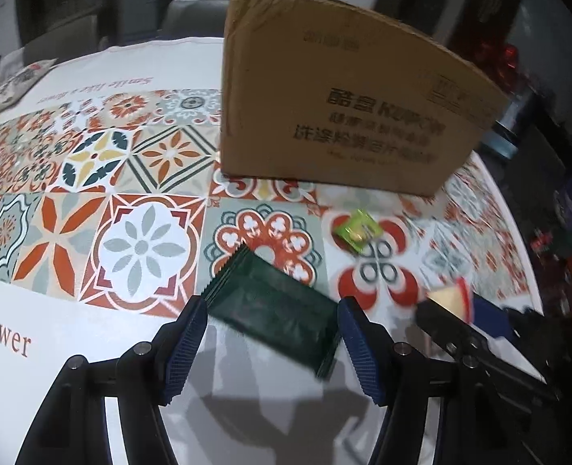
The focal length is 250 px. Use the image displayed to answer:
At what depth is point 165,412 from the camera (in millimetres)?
108

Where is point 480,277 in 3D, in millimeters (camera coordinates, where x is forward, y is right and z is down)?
(213, 221, 49)

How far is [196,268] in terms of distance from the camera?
162 mm

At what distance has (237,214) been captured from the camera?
0.626ft

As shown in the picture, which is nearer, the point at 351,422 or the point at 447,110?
the point at 351,422

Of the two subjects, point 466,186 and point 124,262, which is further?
point 466,186

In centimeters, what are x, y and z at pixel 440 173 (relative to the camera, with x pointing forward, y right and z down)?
(21.4, 15.9, -6.0)

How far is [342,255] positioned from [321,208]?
1.80 inches

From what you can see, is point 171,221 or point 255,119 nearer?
point 255,119

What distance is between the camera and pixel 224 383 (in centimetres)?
12.7

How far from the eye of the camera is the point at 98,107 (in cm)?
23.9

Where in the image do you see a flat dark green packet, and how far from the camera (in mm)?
(275,318), 145 mm

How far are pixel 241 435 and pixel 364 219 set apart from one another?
186 millimetres

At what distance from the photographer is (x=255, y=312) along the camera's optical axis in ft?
0.475

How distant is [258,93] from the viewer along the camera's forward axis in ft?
0.454

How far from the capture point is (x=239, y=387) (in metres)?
0.128

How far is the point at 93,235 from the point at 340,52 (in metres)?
0.218

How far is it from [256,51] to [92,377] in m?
0.172
